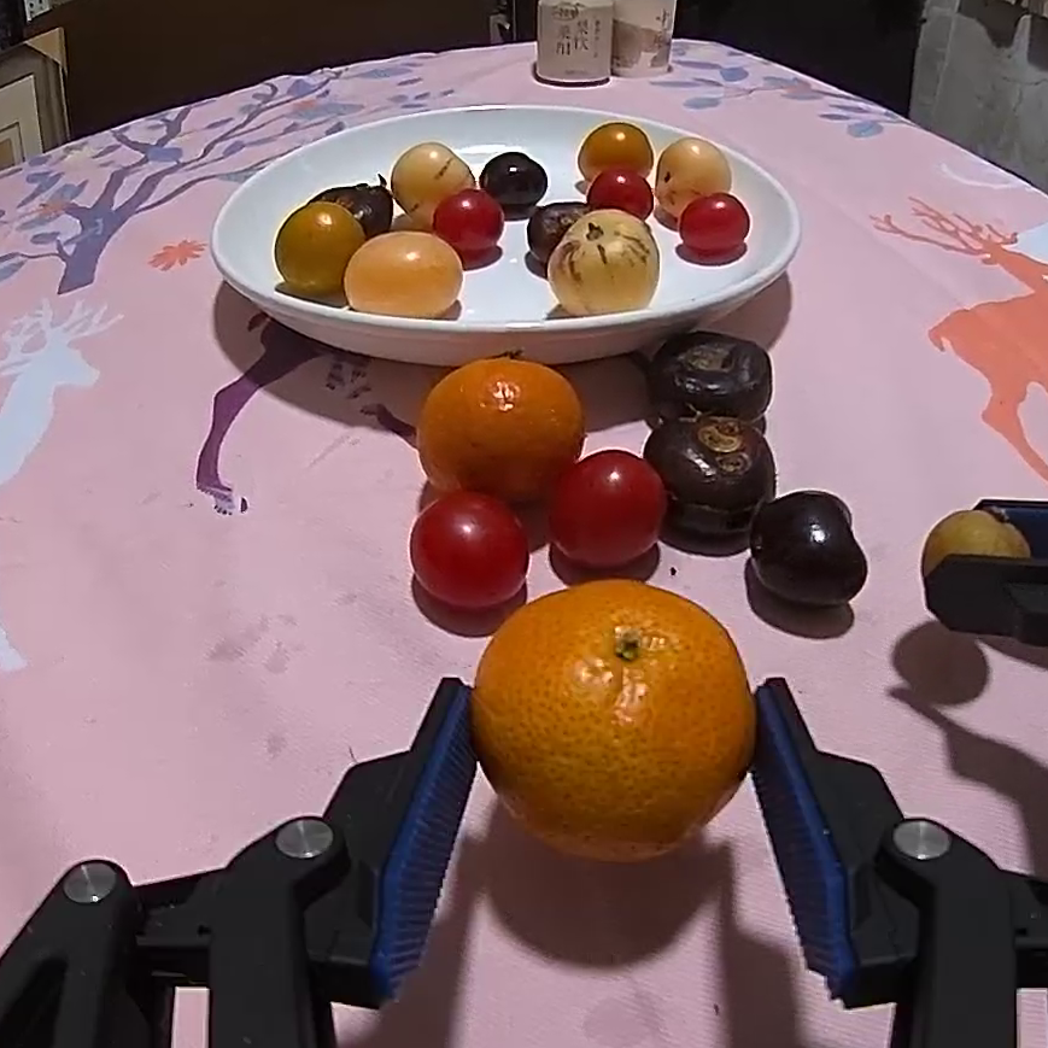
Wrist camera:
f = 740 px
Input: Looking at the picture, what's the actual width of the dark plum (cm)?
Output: Approx. 2.8 cm
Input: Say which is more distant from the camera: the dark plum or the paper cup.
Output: The paper cup
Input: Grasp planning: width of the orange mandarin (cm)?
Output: Approx. 4.3 cm
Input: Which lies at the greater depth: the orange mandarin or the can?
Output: The can
